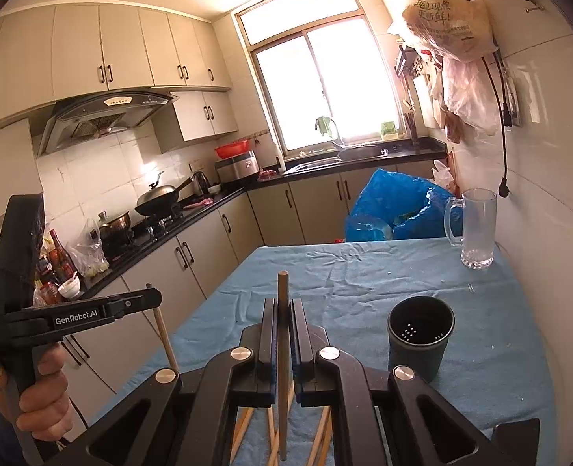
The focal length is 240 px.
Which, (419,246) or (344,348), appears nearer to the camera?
(344,348)

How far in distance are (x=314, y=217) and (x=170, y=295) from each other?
107.6cm

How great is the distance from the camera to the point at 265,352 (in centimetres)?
8.0

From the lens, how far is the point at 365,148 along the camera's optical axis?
1.457 m

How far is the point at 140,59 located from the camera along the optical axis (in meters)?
1.075

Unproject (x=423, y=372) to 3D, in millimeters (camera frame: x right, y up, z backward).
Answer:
(165, -163, -218)

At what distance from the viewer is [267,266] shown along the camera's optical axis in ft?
2.145

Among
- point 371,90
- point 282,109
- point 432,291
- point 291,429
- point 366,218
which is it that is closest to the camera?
point 291,429

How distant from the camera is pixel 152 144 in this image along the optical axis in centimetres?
163.5

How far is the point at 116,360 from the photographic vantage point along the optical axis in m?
0.765

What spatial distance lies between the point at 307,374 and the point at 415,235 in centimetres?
64.6

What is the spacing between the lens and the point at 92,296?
0.737 meters

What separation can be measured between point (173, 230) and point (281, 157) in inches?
42.89

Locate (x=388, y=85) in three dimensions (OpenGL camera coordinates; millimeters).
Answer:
(848, 1226, -1603)

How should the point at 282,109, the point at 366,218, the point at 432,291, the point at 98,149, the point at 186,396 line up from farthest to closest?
the point at 282,109 → the point at 98,149 → the point at 366,218 → the point at 432,291 → the point at 186,396

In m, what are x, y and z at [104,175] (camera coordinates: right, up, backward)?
(-1.216, 0.402, -1.258)

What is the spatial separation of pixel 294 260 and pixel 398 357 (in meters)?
0.435

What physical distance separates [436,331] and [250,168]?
1.709m

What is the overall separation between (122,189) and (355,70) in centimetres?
204.5

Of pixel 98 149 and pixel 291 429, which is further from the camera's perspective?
pixel 98 149

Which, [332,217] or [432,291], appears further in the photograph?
[332,217]

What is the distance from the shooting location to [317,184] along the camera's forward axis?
1583 mm

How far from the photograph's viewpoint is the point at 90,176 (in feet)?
3.793
